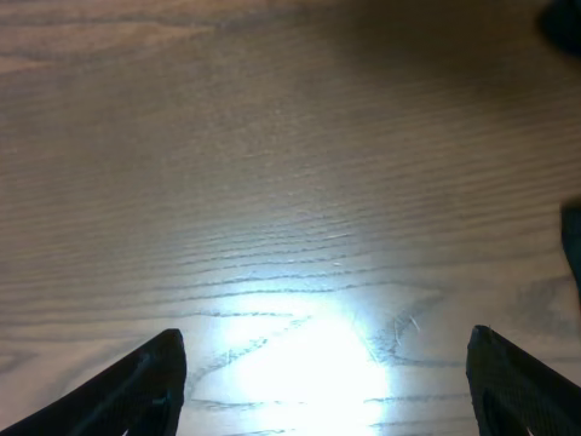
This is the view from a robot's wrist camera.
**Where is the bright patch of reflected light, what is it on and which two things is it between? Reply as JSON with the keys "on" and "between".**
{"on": "wooden surface", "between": ["left gripper finger", "right gripper finger"]}

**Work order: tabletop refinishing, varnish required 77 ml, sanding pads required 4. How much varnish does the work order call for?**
The work order calls for 77 ml of varnish.

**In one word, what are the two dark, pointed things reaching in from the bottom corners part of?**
Gripper

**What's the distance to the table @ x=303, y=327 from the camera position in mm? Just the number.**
253

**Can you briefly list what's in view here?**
Wooden surface, two black gripper fingers, dark objects at the right edge

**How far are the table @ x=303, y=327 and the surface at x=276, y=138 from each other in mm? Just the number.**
120

